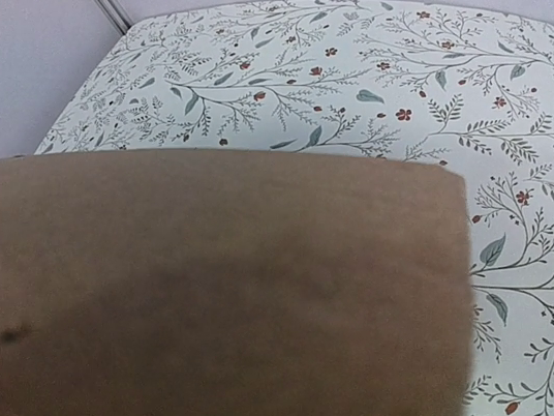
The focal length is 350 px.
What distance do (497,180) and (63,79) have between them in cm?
76.9

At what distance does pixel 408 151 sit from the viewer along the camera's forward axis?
0.311m

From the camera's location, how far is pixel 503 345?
0.685ft

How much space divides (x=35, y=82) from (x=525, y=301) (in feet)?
2.687

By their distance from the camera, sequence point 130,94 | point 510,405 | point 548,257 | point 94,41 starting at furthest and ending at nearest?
point 94,41 > point 130,94 > point 548,257 > point 510,405

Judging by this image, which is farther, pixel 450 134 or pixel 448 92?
pixel 448 92

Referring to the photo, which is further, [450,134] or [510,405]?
[450,134]

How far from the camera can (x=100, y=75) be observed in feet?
1.966

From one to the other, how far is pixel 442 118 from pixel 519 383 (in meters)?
0.248

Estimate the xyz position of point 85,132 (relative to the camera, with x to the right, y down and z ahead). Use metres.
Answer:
(-0.313, -0.126, 0.512)

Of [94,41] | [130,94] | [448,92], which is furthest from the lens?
[94,41]

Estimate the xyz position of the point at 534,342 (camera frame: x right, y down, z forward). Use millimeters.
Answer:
(193, 97, 201)

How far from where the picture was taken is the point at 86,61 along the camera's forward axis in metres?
0.653

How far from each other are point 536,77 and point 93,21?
0.817 metres

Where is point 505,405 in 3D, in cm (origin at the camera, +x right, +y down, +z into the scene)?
(16.5, 13.8, 18.8)

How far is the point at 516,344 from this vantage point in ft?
0.675

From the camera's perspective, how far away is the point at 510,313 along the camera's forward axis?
21.8 cm

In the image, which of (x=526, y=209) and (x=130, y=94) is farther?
(x=130, y=94)

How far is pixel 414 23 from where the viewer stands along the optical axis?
39.7 centimetres

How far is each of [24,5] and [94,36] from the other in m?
0.188

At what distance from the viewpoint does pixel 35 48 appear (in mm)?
537

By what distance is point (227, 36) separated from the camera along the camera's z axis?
505 millimetres

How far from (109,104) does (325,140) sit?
0.389 meters
